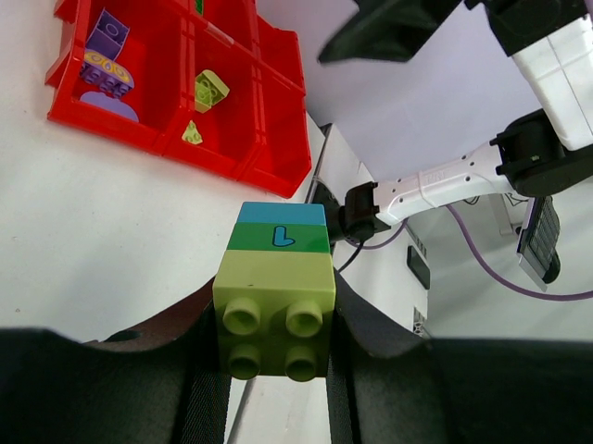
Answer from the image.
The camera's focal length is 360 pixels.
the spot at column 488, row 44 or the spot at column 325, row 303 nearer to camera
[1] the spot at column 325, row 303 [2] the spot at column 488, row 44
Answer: 1
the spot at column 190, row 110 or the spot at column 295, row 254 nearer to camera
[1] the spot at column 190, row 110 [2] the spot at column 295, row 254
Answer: 2
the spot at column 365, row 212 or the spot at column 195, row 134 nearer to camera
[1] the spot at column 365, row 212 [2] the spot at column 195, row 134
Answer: 2
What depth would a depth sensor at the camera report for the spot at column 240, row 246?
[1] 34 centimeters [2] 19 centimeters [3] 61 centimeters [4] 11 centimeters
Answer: 4
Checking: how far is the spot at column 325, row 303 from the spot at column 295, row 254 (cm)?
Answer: 2 centimeters
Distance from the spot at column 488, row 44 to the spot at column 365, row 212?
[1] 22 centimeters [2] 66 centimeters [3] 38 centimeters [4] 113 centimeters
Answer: 3
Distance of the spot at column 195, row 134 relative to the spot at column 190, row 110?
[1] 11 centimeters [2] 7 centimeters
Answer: 2
